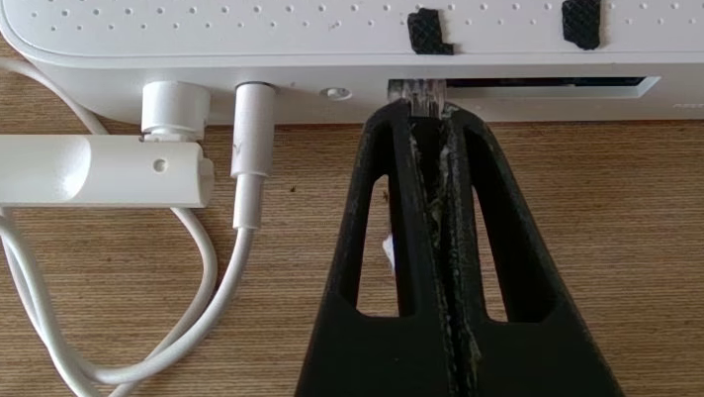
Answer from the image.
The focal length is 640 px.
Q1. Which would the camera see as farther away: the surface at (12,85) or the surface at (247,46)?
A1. surface at (12,85)

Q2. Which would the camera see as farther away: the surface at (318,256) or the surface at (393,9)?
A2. surface at (318,256)

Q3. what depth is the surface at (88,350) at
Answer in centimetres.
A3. 14.5

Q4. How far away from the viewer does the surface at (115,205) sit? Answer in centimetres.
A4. 13.0

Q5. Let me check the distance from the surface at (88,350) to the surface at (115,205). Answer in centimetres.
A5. 3.7

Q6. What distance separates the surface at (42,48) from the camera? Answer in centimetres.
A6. 12.6

